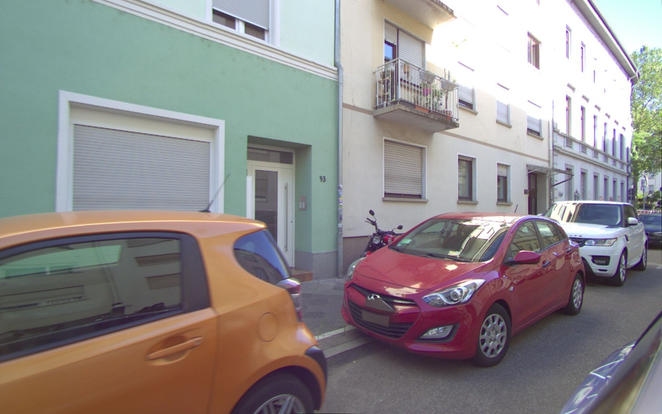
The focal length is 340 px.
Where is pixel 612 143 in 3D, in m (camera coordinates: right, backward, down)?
(19.88, -23.82, -4.03)

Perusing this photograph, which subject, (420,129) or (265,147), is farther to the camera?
(420,129)

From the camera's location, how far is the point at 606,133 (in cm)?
2282

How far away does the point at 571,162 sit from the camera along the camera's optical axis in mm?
17885

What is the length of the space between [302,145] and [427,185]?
13.7ft

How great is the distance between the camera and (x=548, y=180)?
15911mm

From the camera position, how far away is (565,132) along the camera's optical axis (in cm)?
1728

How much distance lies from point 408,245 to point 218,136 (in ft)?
11.6

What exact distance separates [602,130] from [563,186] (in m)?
8.69

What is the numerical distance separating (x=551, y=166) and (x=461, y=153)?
8.06 m

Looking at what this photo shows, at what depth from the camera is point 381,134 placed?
8.36m

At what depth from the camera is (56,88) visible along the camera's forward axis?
436 centimetres

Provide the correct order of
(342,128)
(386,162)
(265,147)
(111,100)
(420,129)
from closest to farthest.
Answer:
(111,100)
(265,147)
(342,128)
(386,162)
(420,129)

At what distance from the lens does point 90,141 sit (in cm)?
472

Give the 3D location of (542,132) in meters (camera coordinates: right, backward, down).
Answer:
(9.88, -15.66, -3.11)

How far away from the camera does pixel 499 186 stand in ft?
44.7

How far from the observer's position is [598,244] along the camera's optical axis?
6.84 meters

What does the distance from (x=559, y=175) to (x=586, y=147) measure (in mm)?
5650

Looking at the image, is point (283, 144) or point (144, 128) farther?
point (283, 144)

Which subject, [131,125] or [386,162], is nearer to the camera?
[131,125]

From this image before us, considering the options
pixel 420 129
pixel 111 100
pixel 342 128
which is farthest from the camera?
pixel 420 129

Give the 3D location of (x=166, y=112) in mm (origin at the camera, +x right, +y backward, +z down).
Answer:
(-2435, -5213, -1324)

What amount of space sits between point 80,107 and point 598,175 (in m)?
26.1
